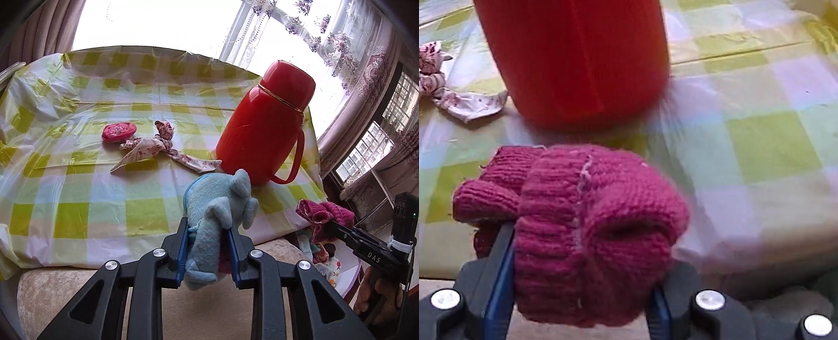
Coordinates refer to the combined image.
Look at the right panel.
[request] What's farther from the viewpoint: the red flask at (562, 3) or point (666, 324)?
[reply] red flask at (562, 3)
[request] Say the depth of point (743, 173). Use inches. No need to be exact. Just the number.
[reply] 9
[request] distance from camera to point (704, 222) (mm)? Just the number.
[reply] 212
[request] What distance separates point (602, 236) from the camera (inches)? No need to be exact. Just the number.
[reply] 4
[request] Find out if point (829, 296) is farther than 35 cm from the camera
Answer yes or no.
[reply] no
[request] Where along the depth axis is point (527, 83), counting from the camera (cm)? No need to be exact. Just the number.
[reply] 24
